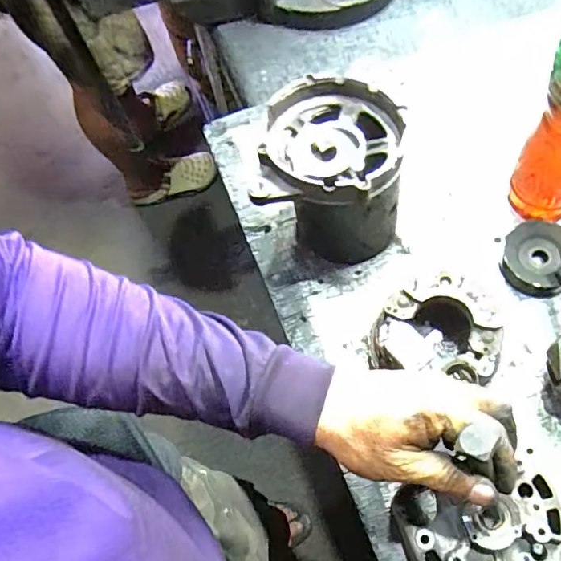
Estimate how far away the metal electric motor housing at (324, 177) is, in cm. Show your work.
Edge pixels: (328, 76), (329, 262)
True span ≈ 19.0 cm
Apparent span = √((329 - 328)² + (262 - 76)²) = 186 px
Focal length ≈ 500 px
Distance = focal length × true span / apparent span = 500 × 19.0 / 186 = 51.1 cm
